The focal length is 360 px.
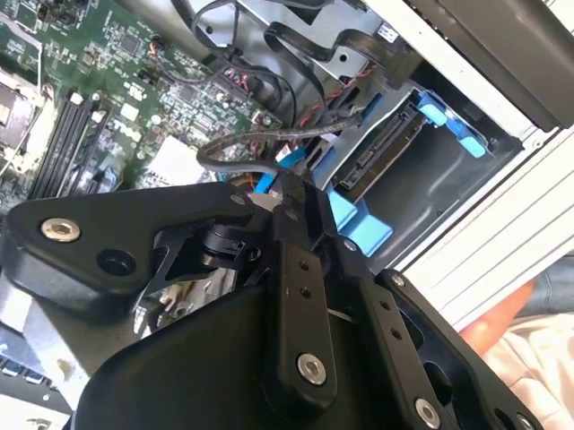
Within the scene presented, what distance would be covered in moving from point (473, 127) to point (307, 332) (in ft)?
0.57

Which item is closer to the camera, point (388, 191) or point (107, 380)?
point (107, 380)

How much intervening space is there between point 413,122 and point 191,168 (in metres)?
0.22

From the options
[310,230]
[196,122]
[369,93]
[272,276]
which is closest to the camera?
[272,276]

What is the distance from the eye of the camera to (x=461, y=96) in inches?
7.29

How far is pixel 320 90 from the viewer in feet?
0.79

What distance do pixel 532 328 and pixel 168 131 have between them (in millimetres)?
709

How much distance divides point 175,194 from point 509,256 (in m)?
0.47

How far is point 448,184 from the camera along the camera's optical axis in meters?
0.23

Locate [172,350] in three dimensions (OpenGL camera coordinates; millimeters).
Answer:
(-20, -24, -63)

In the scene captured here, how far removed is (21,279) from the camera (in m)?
0.06

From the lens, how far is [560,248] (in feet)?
1.44

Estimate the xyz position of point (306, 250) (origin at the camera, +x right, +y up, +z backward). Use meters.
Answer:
(0.006, -0.010, -0.103)

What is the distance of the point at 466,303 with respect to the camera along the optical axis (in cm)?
48.3

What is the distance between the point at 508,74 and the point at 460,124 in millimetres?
37

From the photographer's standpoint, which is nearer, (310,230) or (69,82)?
(310,230)

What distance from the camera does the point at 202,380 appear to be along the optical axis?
6.1 centimetres

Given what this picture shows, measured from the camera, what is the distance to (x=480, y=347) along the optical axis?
1.944 ft

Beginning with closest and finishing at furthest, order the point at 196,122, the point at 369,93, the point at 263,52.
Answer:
the point at 369,93, the point at 263,52, the point at 196,122

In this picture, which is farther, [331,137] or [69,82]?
[69,82]

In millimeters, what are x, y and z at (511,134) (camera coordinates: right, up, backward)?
(117, 41, -182)

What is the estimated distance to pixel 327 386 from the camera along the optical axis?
2.48 inches
